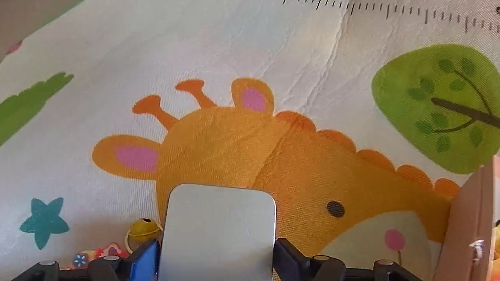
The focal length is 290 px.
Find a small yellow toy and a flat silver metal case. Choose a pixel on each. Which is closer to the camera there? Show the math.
Small yellow toy: pixel (143, 227), depth ~ 19.9 cm
Flat silver metal case: pixel (217, 255), depth ~ 11.7 cm
Comparison: 11.7 < 19.9
Answer: flat silver metal case
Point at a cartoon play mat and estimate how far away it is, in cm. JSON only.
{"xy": [250, 39], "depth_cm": 34.1}
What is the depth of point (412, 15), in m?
0.244
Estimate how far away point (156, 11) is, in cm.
42.4
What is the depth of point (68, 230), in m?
0.201
